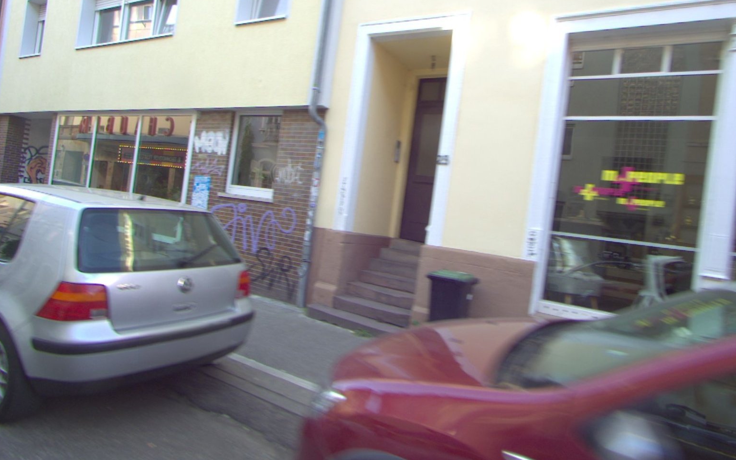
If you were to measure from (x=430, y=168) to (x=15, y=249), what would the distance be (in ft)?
21.2

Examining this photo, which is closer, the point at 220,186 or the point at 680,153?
the point at 220,186

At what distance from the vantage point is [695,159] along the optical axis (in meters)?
8.35

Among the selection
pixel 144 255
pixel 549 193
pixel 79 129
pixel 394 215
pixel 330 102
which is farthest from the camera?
pixel 79 129

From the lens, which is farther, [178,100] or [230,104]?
[178,100]

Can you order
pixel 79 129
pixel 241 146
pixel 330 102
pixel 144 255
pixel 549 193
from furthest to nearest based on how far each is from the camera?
pixel 79 129 → pixel 241 146 → pixel 330 102 → pixel 549 193 → pixel 144 255

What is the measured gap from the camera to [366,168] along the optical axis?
682 centimetres

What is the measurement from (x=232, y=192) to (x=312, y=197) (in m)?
1.91

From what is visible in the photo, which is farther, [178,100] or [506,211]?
[178,100]

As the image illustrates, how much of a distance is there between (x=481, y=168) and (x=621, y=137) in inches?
200

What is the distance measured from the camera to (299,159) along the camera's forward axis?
705 cm

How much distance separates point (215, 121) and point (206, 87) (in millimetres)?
587

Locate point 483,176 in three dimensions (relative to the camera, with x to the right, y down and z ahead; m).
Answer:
(1.37, -0.61, 5.53)

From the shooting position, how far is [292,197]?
7099mm

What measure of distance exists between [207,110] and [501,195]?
17.5ft

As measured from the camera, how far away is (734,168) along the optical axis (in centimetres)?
425

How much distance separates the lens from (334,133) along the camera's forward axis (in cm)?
675

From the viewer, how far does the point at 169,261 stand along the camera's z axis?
3.41 m

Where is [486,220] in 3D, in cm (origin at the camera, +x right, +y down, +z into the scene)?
(139, -11, 547)

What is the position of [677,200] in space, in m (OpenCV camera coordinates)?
(5.59, -0.50, 8.28)

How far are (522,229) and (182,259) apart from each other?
3.58m

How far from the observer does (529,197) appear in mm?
5235

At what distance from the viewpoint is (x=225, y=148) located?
26.3ft
